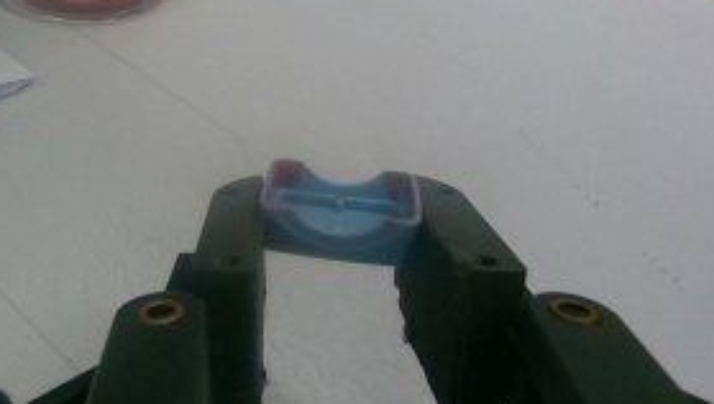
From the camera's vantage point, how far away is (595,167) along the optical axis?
0.759 feet

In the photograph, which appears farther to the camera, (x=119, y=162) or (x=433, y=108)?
(x=433, y=108)

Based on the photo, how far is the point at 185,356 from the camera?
0.053 m

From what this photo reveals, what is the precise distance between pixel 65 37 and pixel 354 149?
0.126m

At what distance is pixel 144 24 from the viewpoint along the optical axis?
0.226 m

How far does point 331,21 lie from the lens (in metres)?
0.257

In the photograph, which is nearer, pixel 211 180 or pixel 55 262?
pixel 55 262

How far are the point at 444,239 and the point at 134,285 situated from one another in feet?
0.349

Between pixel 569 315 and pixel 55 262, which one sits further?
pixel 55 262

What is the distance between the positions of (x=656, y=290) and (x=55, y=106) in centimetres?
21.5

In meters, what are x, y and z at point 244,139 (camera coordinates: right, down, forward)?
(-0.041, -0.023, 0.197)

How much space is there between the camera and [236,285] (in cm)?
6.2

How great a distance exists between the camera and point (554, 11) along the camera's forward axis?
1.007 feet

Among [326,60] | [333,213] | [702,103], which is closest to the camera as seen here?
[333,213]

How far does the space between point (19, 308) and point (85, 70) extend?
4.04 inches

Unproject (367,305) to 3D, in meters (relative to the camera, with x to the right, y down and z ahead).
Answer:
(0.002, 0.030, 0.166)

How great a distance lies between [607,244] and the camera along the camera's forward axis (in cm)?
20.5

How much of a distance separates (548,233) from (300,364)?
0.101 m

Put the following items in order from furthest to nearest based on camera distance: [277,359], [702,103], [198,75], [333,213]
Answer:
1. [702,103]
2. [198,75]
3. [277,359]
4. [333,213]

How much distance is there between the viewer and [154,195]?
0.563 feet

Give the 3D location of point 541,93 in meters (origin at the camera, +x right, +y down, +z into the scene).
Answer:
(0.080, -0.048, 0.256)

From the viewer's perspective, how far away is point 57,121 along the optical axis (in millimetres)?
181

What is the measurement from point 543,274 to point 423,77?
0.100 metres
